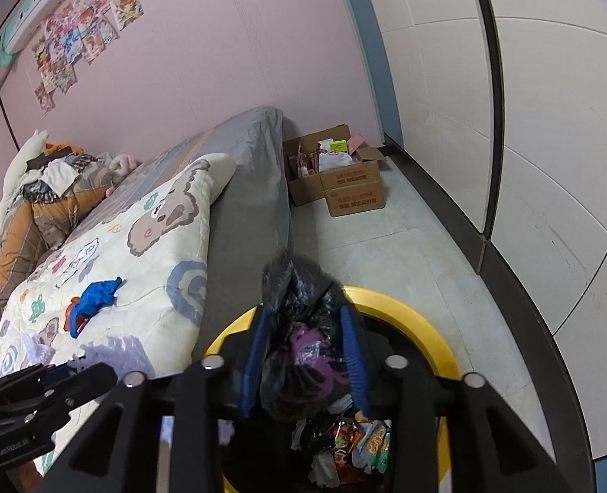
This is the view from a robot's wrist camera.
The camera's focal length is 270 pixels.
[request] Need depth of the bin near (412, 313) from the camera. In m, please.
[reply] 0.242 meters
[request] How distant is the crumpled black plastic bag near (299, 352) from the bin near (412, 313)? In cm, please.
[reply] 17.1 centimeters
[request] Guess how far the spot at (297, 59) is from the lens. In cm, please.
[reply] 127.3 centimeters
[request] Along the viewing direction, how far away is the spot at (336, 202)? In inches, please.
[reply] 50.7 inches
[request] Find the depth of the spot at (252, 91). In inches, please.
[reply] 54.7 inches
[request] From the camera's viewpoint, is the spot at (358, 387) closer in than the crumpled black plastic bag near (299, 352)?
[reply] Yes
